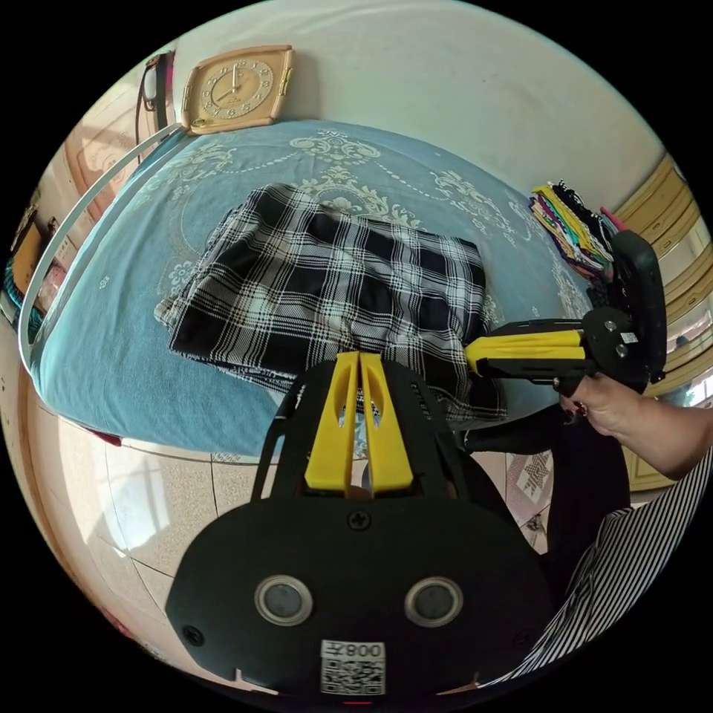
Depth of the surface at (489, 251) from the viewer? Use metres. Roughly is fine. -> 0.43 metres or so.
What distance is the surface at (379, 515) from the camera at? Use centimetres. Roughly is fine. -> The surface at (379, 515) sits about 5 centimetres away.
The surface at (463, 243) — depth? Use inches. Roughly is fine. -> The surface at (463, 243) sits about 14 inches away.
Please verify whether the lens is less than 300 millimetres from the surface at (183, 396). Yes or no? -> yes
